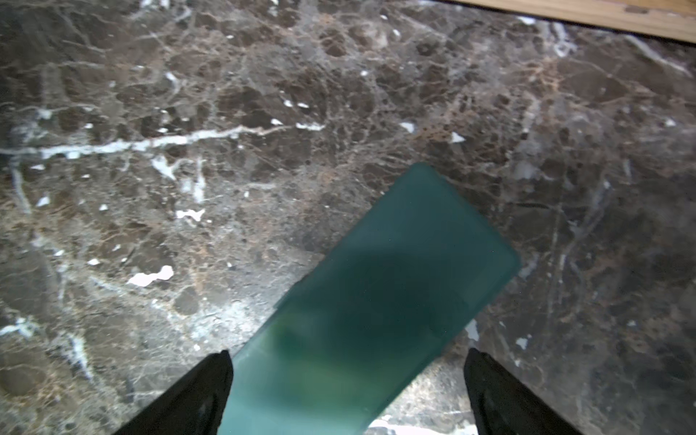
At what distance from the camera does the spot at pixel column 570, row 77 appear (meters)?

0.135

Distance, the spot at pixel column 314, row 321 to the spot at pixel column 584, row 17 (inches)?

8.1

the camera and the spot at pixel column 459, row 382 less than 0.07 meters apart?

No

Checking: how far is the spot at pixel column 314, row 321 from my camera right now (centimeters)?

14.1

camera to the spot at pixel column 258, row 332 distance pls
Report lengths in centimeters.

14.6

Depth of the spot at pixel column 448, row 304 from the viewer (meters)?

0.135

